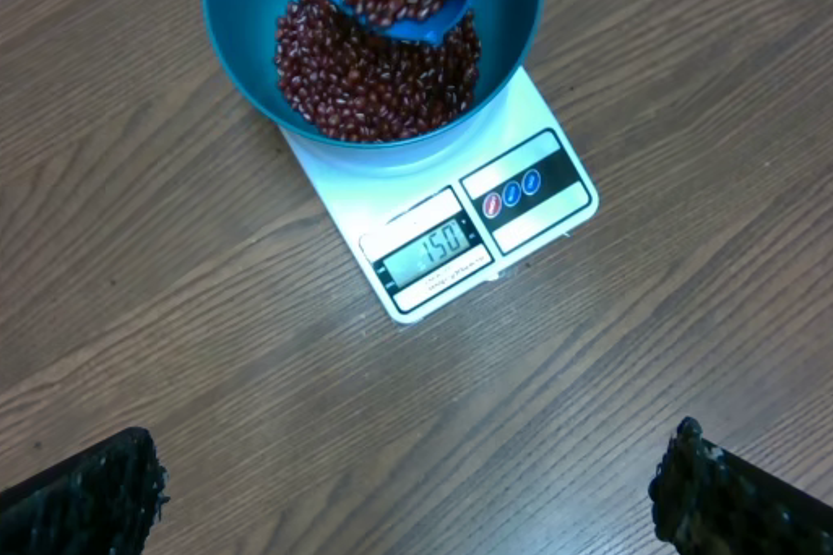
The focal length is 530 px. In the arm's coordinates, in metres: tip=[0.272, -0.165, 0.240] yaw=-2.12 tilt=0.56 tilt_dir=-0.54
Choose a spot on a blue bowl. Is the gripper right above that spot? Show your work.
Blue bowl: pixel (246, 2)
Going straight down, the gripper lands at: (419, 364)
Offset right in the image ≈ -0.098 m
Offset up in the image ≈ 0.201 m
Image right, in the arm's axes = (cos(yaw), sin(yaw)) = (cos(-2.12), sin(-2.12)) = (-0.522, -0.853)
Image up, in the arm's axes = (-sin(yaw), cos(yaw)) = (0.853, -0.522)
Move = offset right × image right + offset up × image up = -0.098 × (-0.522, -0.853) + 0.201 × (0.853, -0.522) = (0.223, -0.021) m
Target = tip + move = (0.272, -0.165) + (0.223, -0.021) = (0.495, -0.186) m
Distance to move = √(0.223² + (-0.021)²) = 0.224 m
Lined up (within 0.02 m)? 0.224 ≥ 0.02, so no
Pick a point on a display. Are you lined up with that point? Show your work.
Display: pixel (444, 244)
Going straight down, the gripper lands at: (419, 364)
Offset right in the image ≈ 0.014 m
Offset up in the image ≈ 0.077 m
Image right, in the arm's axes = (cos(yaw), sin(yaw)) = (cos(-2.12), sin(-2.12)) = (-0.522, -0.853)
Image up, in the arm's axes = (-sin(yaw), cos(yaw)) = (0.853, -0.522)
Move = offset right × image right + offset up × image up = 0.014 × (-0.522, -0.853) + 0.077 × (0.853, -0.522) = (0.058, -0.052) m
Target = tip + move = (0.272, -0.165) + (0.058, -0.052) = (0.330, -0.217) m
Distance to move = √(0.058² + (-0.052)²) = 0.078 m
Lined up (within 0.02 m)? 0.078 ≥ 0.02, so no
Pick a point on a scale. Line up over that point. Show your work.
Scale: pixel (447, 205)
Going straight down, the gripper lands at: (419, 364)
Offset right in the image ≈ 0.016 m
Offset up in the image ≈ 0.101 m
Image right, in the arm's axes = (cos(yaw), sin(yaw)) = (cos(-2.12), sin(-2.12)) = (-0.522, -0.853)
Image up, in the arm's axes = (-sin(yaw), cos(yaw)) = (0.853, -0.522)
Move = offset right × image right + offset up × image up = 0.016 × (-0.522, -0.853) + 0.101 × (0.853, -0.522) = (0.078, -0.066) m
Target = tip + move = (0.272, -0.165) + (0.078, -0.066) = (0.350, -0.231) m
Distance to move = √(0.078² + (-0.066)²) = 0.102 m
Lined up before the move (within 0.02 m)? 0.102 ≥ 0.02, so no
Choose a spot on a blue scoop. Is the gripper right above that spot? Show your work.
Blue scoop: pixel (411, 30)
Going straight down, the gripper lands at: (419, 364)
Offset right in the image ≈ -0.006 m
Offset up in the image ≈ 0.158 m
Image right, in the arm's axes = (cos(yaw), sin(yaw)) = (cos(-2.12), sin(-2.12)) = (-0.522, -0.853)
Image up, in the arm's axes = (-sin(yaw), cos(yaw)) = (0.853, -0.522)
Move = offset right × image right + offset up × image up = -0.006 × (-0.522, -0.853) + 0.158 × (0.853, -0.522) = (0.138, -0.077) m
Target = tip + move = (0.272, -0.165) + (0.138, -0.077) = (0.410, -0.242) m
Distance to move = √(0.138² + (-0.077)²) = 0.158 m
Lined up (within 0.02 m)? 0.158 ≥ 0.02, so no
